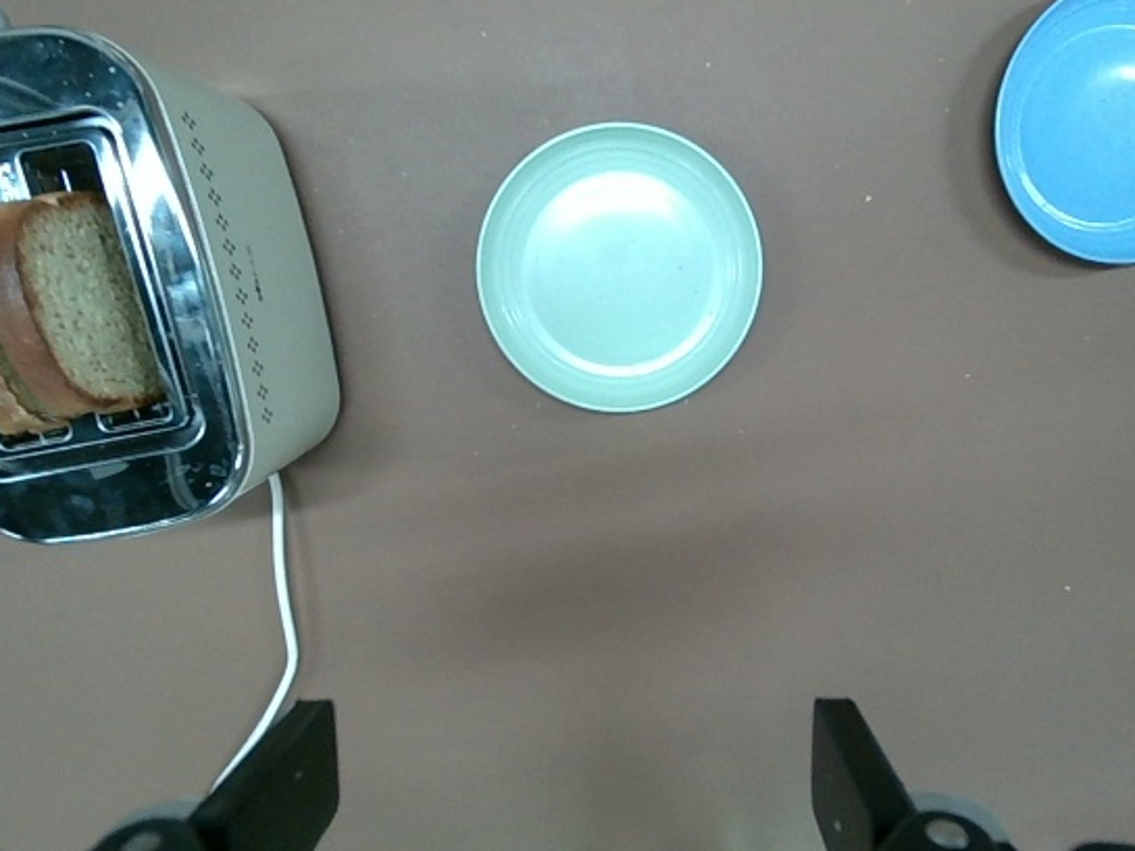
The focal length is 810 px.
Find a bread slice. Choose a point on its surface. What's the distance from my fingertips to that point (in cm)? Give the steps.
Where the fingertips would meet: at (578, 715), depth ≈ 16.4 cm
Bread slice: at (51, 261), depth ≈ 36.8 cm
Ahead = object depth − fingertip depth = 36.8 − 16.4 = 20.4 cm
Right of the fingertips ≈ -25.6 cm
Down from the fingertips ≈ -13.1 cm
Distance = √(ahead² + right² + down²) = √(20.4² + (-25.6)² + (-13.1)²) = 35.3 cm
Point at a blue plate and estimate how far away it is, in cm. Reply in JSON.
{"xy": [1133, 100], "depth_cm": 57.3}
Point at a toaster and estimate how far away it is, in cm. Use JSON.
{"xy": [61, 111], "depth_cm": 37.8}
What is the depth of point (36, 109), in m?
0.377
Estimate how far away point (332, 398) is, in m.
0.558
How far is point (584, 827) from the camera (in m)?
0.664
